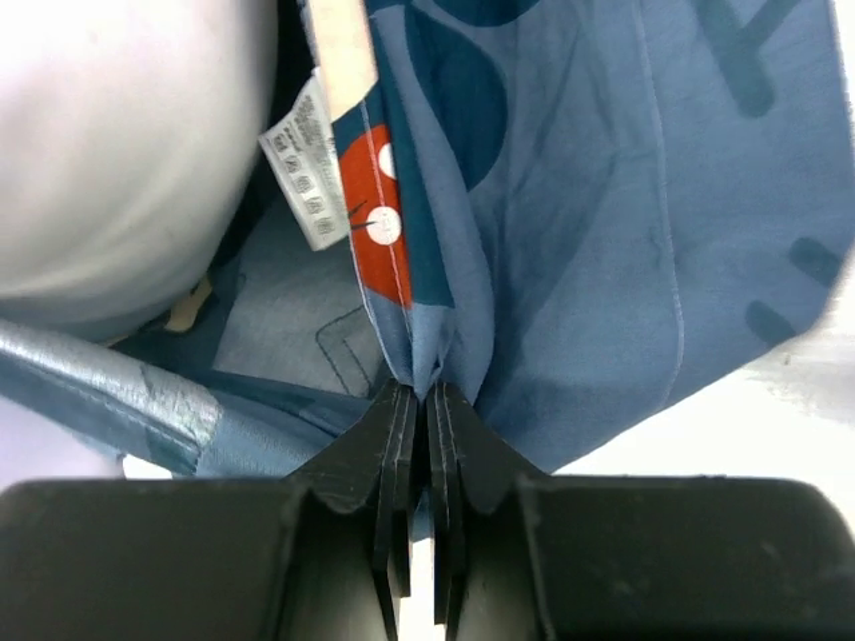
Operator: Please estimate the fingertips' distance from the plump white stuffed pillow at [135, 100]. Roughly is fine.
Robot: 0.11 metres.
